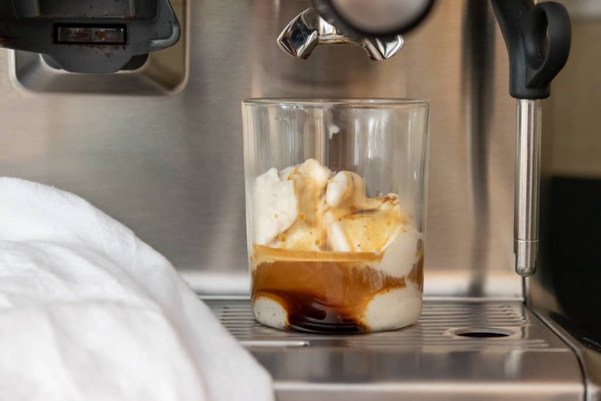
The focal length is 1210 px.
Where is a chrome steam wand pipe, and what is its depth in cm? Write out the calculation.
Location: (526, 186)
Opposite edges: (525, 276), (529, 99)
Apparent size = √((529 − 525)² + (276 − 99)²) = 177 px
Real size ≈ 7.2 cm
Depth = focal length × real size / apparent size = 1210 × 7.2 / 177 = 49.2 cm
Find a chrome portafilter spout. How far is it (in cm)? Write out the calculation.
Location: (330, 34)
Opposite edges: (282, 31), (401, 46)
Apparent size = √((401 − 282)² + (46 − 31)²) = 120 px
Real size ≈ 5.0 cm
Depth = focal length × real size / apparent size = 1210 × 5.0 / 120 = 50.4 cm
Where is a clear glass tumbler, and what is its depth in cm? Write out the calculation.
Location: (336, 212)
Opposite edges: (332, 100), (340, 331)
Apparent size = √((340 − 332)² + (331 − 100)²) = 231 px
Real size ≈ 9.6 cm
Depth = focal length × real size / apparent size = 1210 × 9.6 / 231 = 50.3 cm
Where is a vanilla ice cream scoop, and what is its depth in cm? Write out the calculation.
Location: (322, 211)
Opposite edges: (255, 201), (404, 223)
Apparent size = √((404 − 255)² + (223 − 201)²) = 151 px
Real size ≈ 6.2 cm
Depth = focal length × real size / apparent size = 1210 × 6.2 / 151 = 49.7 cm
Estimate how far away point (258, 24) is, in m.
0.571
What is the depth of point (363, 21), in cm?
43.2
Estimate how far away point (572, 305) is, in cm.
51.5
